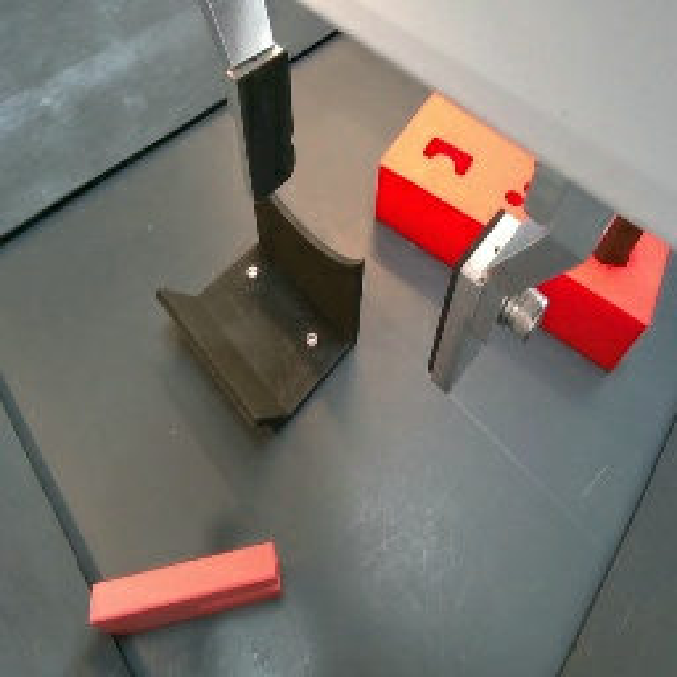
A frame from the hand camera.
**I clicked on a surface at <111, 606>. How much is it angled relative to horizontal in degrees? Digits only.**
2

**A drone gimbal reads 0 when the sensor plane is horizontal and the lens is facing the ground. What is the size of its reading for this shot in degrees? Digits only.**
35

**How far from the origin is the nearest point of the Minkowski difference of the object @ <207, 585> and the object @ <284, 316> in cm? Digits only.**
6.0

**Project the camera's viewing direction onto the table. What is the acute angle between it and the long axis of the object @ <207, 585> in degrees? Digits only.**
76

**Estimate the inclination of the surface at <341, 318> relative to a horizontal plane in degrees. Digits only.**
88

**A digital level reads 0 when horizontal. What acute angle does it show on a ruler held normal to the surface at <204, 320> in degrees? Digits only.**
41

